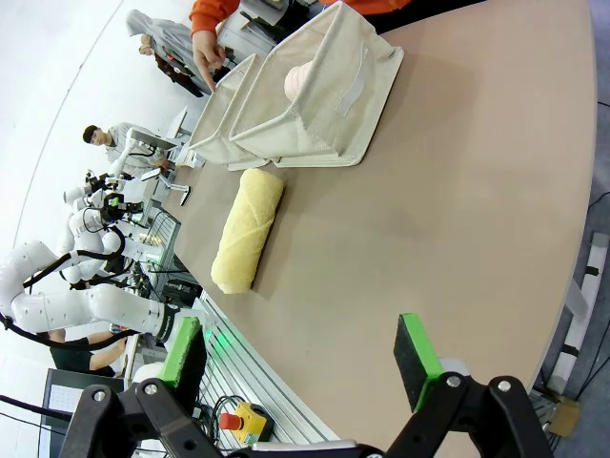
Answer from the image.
<question>Which one is closer to the lens, point (296, 185) or point (185, 225), in this image? Tell me briefly.</question>
<answer>point (296, 185)</answer>
<question>What's the extra depth of the yellow towel @ (247, 243) beyond point (376, 72) in centimeters? Answer in a sentence.</question>
<answer>It's 12.3 cm farther away.</answer>
<question>Could you estimate how far point (334, 61) is from the camera in centimeters? Answer in a sentence.</question>
<answer>It's 41.6 cm away.</answer>
<question>I'm trying to figure out if point (336, 355) or point (472, 171) is closer to the camera. Which? Answer in a sentence.</question>
<answer>Point (472, 171) sits closer.</answer>
